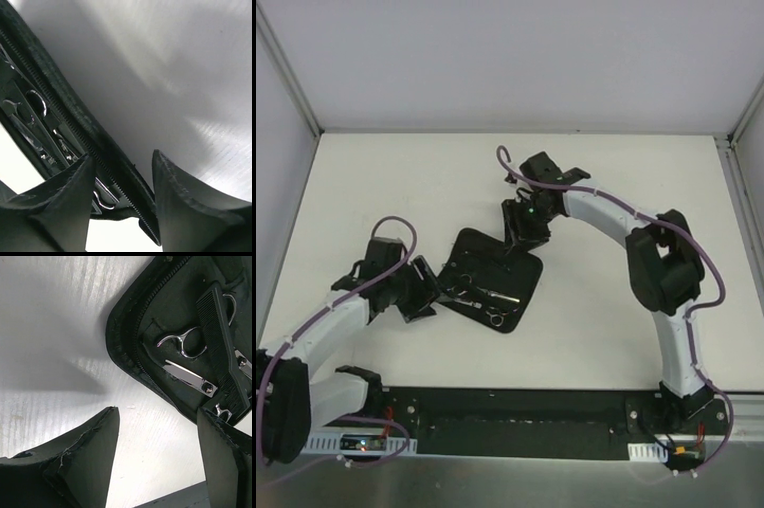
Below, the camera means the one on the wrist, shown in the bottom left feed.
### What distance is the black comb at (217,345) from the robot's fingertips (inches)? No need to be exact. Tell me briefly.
Something like 3 inches.

